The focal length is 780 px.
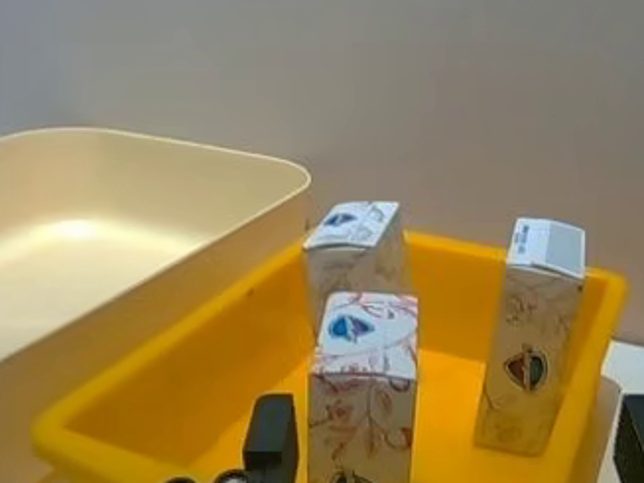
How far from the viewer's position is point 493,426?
1.182 feet

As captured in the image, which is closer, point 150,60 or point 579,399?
point 579,399

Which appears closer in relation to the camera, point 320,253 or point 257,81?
point 320,253

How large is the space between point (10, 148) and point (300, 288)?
29.2 cm

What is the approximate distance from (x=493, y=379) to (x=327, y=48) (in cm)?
25.8

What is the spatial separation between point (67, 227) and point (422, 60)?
315 mm

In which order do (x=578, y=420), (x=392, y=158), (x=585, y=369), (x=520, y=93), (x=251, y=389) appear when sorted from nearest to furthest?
1. (x=578, y=420)
2. (x=585, y=369)
3. (x=251, y=389)
4. (x=520, y=93)
5. (x=392, y=158)

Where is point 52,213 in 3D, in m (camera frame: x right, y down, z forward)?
(-0.208, -0.021, 0.629)

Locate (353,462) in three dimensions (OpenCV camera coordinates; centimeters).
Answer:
(1.1, 7.4, 25.9)

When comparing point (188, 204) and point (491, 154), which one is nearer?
point (491, 154)

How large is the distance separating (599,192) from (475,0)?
0.135 m

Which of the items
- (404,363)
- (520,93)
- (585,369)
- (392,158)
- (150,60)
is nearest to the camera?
(404,363)

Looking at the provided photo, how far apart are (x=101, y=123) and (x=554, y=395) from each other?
0.429 m

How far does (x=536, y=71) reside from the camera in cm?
44.8

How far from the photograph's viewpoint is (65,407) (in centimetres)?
28.8

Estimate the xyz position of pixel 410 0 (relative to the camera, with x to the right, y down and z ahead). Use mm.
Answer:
(55, -146, 471)

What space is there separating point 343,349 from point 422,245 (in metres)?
0.191

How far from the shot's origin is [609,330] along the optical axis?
33.9 cm

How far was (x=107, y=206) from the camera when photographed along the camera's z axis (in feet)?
2.070

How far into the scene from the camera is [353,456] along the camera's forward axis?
0.845ft

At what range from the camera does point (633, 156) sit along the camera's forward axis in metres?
0.436

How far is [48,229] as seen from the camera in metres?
0.624

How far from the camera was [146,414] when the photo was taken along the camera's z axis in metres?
0.323
